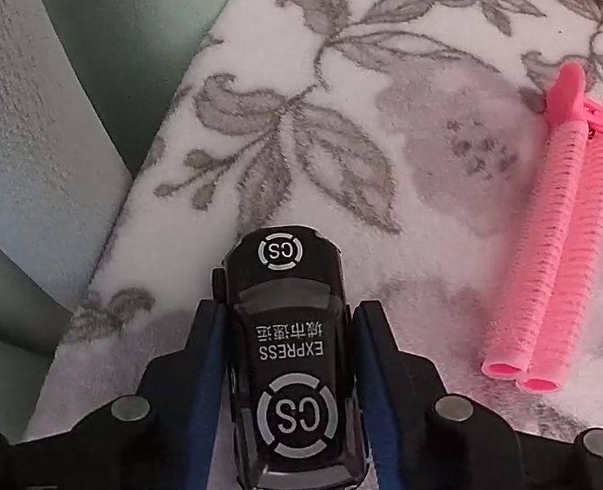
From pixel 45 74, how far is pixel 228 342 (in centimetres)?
7.4

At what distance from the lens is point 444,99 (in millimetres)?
165

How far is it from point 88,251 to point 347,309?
81 millimetres

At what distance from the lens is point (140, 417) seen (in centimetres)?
7.7

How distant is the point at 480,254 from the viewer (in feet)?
0.48

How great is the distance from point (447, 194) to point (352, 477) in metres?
0.09

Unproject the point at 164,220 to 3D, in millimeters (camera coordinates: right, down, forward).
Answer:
(-42, -7, 148)

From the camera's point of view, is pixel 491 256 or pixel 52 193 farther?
pixel 491 256

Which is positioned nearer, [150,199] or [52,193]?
[52,193]

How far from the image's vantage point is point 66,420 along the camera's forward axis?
12.6 centimetres

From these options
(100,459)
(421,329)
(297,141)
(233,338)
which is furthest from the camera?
(297,141)

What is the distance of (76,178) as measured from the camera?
125 millimetres

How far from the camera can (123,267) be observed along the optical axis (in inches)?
5.65

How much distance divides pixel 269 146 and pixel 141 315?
6.6 cm

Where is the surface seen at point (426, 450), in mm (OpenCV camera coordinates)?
(20, 34, 75)

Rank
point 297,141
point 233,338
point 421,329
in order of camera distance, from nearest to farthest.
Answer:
point 233,338
point 421,329
point 297,141

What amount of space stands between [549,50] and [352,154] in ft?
0.33

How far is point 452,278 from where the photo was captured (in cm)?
14.3

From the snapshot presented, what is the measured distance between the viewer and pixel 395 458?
0.246 feet

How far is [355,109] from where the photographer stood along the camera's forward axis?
0.16 m

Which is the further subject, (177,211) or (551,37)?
(551,37)

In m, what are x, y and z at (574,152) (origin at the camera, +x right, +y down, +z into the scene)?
(0.083, -0.026, 0.134)
